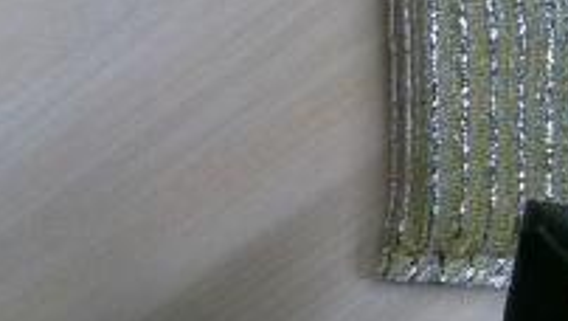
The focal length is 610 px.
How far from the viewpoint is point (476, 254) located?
6.19 inches

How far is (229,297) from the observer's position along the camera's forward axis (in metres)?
0.14

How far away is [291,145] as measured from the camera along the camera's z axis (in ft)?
0.50

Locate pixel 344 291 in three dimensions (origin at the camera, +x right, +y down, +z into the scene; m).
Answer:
(0.014, 0.031, 0.149)

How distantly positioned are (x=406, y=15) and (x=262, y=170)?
57 millimetres

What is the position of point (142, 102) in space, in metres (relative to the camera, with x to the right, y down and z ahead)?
(-0.035, -0.014, 0.147)

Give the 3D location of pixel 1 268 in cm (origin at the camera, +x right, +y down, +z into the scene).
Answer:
(-6.5, 2.5, 13.1)

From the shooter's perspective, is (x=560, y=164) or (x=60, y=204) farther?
(x=560, y=164)

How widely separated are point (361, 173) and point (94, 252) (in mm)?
68

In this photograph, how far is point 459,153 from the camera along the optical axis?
0.16 m

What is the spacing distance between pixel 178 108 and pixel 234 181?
0.074 feet

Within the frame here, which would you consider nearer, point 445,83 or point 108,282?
point 108,282

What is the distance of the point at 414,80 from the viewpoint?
0.17 m

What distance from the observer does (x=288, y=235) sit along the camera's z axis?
0.15 metres

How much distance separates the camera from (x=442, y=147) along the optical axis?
0.531 ft

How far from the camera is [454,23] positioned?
17.0cm

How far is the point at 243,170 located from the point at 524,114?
0.07m

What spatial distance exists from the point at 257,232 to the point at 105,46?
59mm

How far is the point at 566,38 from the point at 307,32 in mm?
68

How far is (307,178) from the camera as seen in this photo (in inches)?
6.02
